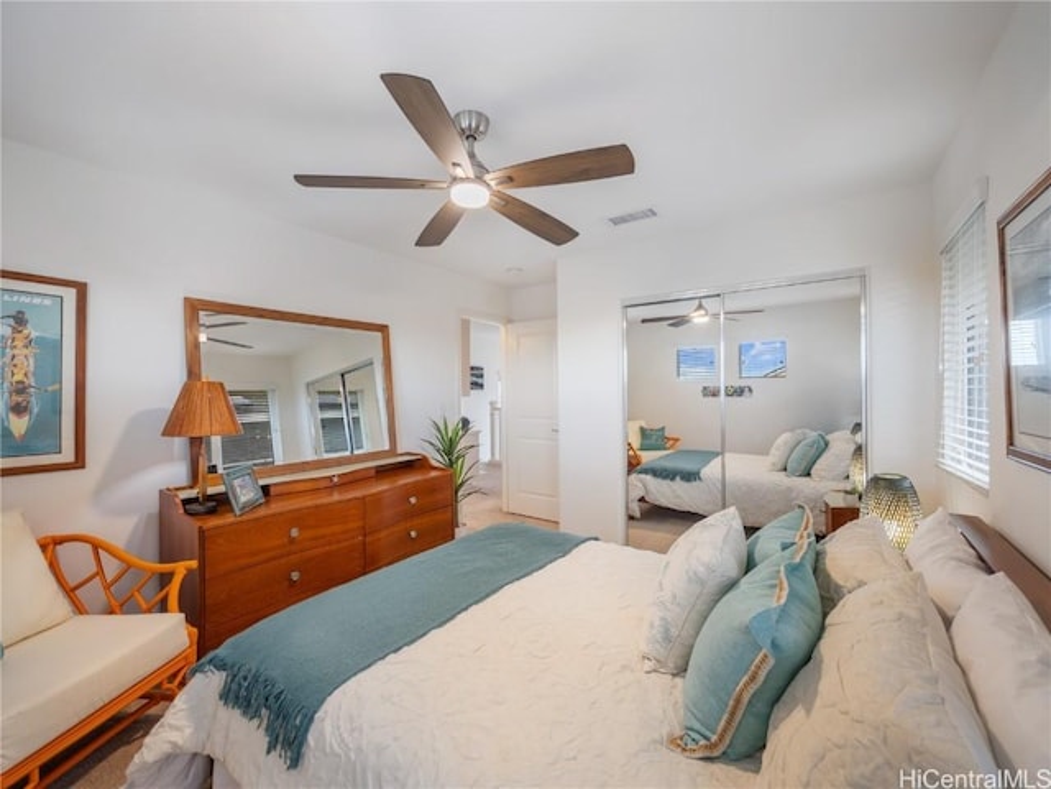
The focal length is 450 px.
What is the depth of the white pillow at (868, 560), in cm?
125.1
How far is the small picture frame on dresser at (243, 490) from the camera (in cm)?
235.9
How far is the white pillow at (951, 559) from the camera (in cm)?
127.6
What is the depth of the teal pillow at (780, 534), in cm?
143.8
